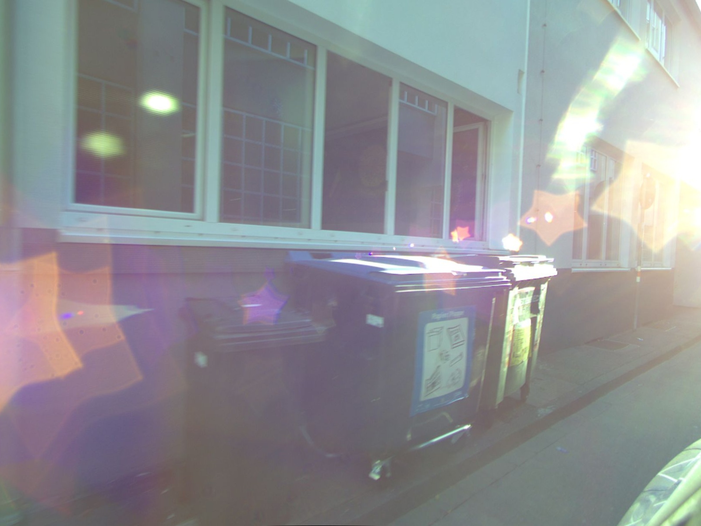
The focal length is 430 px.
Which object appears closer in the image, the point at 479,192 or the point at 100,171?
the point at 100,171

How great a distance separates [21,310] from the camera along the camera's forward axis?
1.90 metres

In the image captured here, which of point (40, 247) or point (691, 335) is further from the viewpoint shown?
point (691, 335)

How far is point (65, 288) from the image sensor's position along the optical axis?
2.09 meters

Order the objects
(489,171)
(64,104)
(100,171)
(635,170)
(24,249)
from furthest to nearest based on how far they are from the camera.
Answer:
(635,170), (489,171), (100,171), (64,104), (24,249)

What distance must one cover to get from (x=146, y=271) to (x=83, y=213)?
49 centimetres

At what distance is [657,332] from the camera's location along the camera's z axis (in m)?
8.42

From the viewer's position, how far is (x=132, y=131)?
2.55 metres

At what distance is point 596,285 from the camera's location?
725 centimetres

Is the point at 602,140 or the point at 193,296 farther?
the point at 602,140

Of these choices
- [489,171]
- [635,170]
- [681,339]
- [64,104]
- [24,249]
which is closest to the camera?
[24,249]

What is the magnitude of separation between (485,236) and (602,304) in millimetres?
3305

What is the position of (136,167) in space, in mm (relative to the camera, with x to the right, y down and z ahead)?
(-1334, -570, 2620)

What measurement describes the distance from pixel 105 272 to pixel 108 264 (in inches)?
2.0

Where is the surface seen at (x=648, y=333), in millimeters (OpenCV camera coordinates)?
(5383, 1231, 8254)

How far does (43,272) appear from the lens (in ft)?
6.63

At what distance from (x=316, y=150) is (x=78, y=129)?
5.73ft

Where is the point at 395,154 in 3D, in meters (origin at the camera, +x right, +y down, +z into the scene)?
(0.42, -1.00, 4.16)

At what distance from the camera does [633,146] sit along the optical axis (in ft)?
26.7

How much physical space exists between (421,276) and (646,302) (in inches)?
350

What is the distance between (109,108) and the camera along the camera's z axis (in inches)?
96.1

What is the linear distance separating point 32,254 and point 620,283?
8.85 m

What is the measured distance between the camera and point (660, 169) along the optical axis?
9880 millimetres
